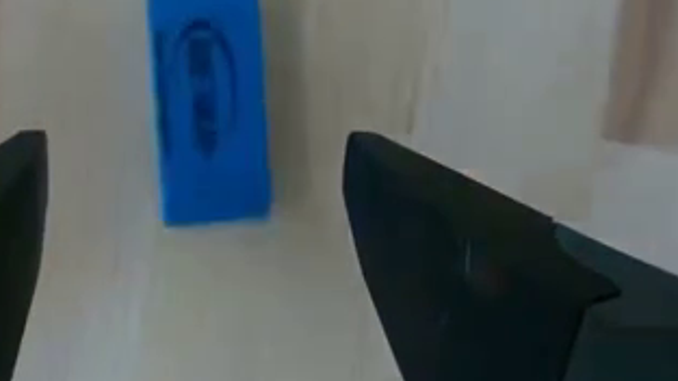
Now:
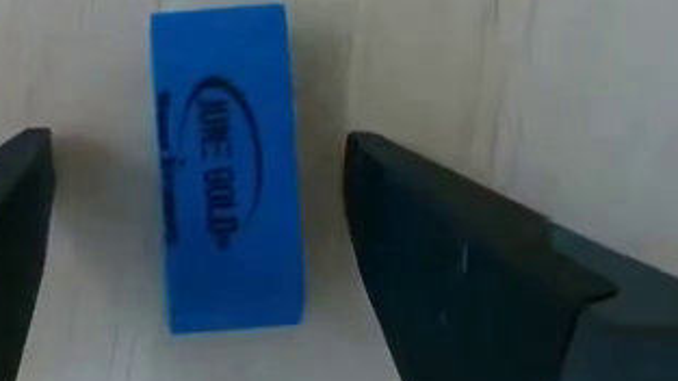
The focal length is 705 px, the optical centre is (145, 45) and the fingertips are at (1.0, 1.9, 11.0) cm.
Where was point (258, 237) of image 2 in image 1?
[234, 146]
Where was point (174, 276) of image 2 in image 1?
[167, 179]
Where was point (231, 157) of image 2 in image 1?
[213, 83]
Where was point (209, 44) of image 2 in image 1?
out of view
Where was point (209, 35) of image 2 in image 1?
out of view
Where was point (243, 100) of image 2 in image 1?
[222, 38]
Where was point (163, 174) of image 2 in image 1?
[159, 97]
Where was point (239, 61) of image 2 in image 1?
[218, 7]
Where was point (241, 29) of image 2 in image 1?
out of view
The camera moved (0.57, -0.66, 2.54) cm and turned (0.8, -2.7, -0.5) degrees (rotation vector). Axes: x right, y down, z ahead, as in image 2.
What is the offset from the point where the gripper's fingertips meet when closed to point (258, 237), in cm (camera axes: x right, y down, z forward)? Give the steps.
Match in image 1: (234, 146)
Lens distortion: small
With the camera's turn undone = (234, 146) rotated by (-0.8, 2.7, 0.5) degrees = (267, 158)
Parallax in y = 158 - 237 = -79 px
Pixels from centre = 158 - 45 = 113 px
Depth = (focal length * move down - pixels from centre * move ahead) / parallax = (705 * (-0.66) - 113 * 2.54) / (-79) = (-465.3 - 287.02) / (-79) = -752.32 / (-79) = 9.5 cm
Right of the camera = (x - centre x) * depth / focal length = (258 - 145) * 9.5 / 705 = 1.5 cm
Down from the camera = (y - centre y) * depth / focal length = (237 - 45) * 9.5 / 705 = 2.6 cm
From the fingertips = (right, down, depth) - fingertips = (1.5, 2.6, 9.5) - (1.0, 1.9, 11.0) = (0.5, 0.7, -1.5) cm
Would the fingertips close on that exact spot? yes
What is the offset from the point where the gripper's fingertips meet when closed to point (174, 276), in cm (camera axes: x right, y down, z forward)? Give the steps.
Match in image 1: (167, 179)
Lens distortion: small
With the camera's turn undone = (167, 179) rotated by (-0.8, 2.7, 0.5) degrees = (199, 190)
Parallax in y = 190 - 276 = -86 px
Pixels from centre = 190 - 45 = 145 px
Depth = (focal length * move down - pixels from centre * move ahead) / parallax = (705 * (-0.66) - 145 * 2.54) / (-86) = (-465.3 - 368.3) / (-86) = -833.6 / (-86) = 9.7 cm
Right of the camera = (x - centre x) * depth / focal length = (174 - 145) * 9.7 / 705 = 0.4 cm
Down from the camera = (y - centre y) * depth / focal length = (276 - 45) * 9.7 / 705 = 3.2 cm
From the fingertips = (right, down, depth) - fingertips = (0.4, 3.2, 9.7) - (1.0, 1.9, 11.0) = (-0.6, 1.3, -1.3) cm
Would the fingertips close on that exact spot? yes
